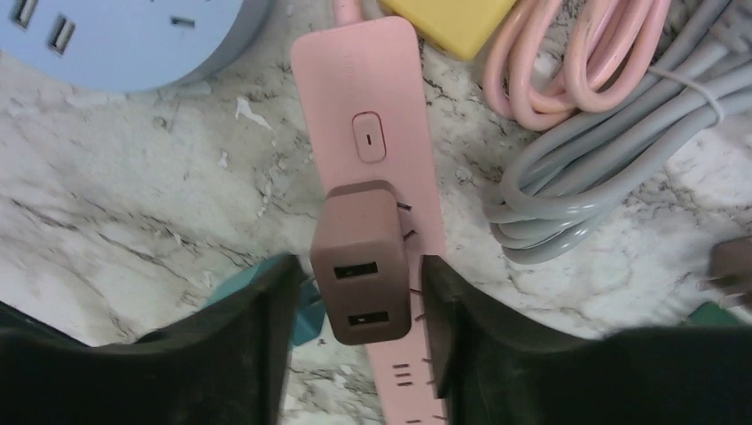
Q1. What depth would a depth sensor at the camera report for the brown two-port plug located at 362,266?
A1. I'd say 11.0 cm.

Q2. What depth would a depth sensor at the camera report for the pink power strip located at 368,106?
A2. I'd say 13.5 cm.

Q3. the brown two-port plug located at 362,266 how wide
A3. It's about 2.7 cm across.

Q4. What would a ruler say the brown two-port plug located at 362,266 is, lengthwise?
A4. I'd guess 5.6 cm.

